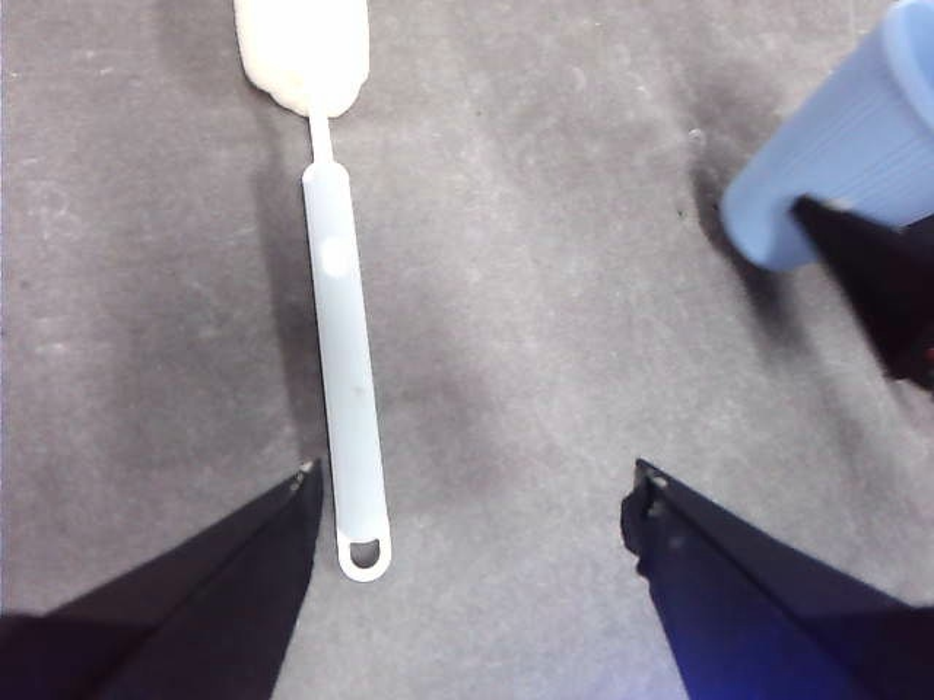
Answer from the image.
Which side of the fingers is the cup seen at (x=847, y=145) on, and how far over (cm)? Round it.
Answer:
right by 15
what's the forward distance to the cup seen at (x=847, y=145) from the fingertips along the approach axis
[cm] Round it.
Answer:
16
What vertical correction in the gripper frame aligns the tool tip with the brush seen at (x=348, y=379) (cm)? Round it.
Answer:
down by 3
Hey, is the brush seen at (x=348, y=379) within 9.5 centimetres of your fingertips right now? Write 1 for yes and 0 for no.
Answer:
0
